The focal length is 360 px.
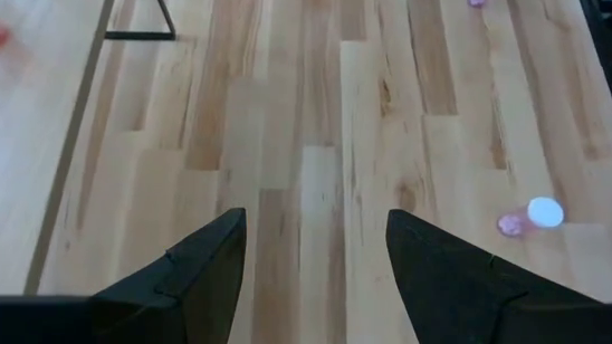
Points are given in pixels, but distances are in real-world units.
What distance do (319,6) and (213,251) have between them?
17.90 inches

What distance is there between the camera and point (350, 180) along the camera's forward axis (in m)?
0.388

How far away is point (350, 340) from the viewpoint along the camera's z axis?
0.338 metres

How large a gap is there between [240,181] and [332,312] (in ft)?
0.521

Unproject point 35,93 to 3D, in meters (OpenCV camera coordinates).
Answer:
(-0.191, -0.055, 0.243)

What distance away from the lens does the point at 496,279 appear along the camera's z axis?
0.219ft

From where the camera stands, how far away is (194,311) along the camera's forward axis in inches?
2.42

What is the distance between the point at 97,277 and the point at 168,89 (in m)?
0.216

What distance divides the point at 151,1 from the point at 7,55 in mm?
248

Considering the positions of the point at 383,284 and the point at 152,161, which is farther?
the point at 152,161

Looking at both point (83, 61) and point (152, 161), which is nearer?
point (83, 61)

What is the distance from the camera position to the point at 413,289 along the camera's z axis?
3.56 inches

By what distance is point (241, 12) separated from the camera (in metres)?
0.456

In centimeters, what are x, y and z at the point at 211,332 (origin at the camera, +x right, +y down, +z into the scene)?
(-1.9, 3.2, 7.2)

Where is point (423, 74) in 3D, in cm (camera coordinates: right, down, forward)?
(14.0, -11.7, 43.5)

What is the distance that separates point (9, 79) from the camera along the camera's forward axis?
0.806ft

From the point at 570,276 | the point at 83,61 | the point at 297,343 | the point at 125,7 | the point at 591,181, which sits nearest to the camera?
the point at 83,61

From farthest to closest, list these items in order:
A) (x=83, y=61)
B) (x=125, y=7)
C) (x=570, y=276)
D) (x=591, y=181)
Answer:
(x=125, y=7) → (x=591, y=181) → (x=570, y=276) → (x=83, y=61)

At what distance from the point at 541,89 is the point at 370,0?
23.4 cm

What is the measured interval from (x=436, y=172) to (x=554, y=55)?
22.7cm

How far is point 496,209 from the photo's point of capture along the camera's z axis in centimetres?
38.3

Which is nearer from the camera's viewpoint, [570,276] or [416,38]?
[570,276]

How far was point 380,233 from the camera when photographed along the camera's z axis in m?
0.371
